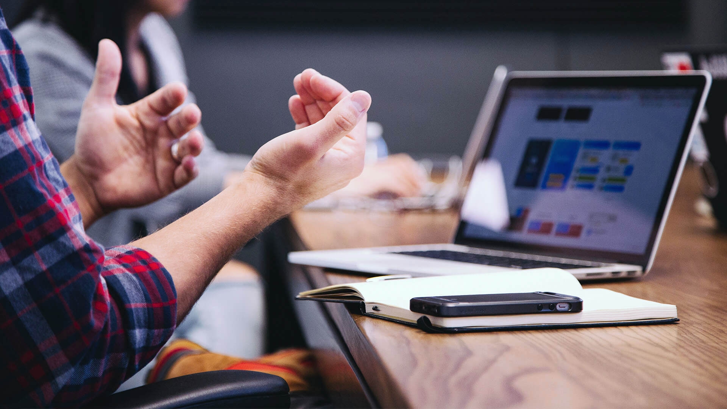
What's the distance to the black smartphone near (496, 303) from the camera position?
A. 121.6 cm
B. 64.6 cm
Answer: B
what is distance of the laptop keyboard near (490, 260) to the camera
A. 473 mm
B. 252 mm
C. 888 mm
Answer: C
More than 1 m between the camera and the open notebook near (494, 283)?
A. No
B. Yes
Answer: A
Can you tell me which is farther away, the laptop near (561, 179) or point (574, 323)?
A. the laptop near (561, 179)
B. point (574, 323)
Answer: A
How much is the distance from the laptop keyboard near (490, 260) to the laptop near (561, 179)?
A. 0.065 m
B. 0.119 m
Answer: B
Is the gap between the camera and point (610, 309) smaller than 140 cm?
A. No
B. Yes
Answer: B
